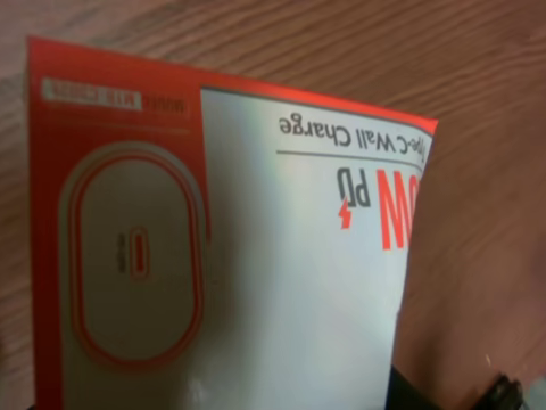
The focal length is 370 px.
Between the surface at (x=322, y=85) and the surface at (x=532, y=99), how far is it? roughly 319 mm
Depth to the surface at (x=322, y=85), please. roughly 295 mm
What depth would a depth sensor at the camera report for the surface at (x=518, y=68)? roughly 441 mm
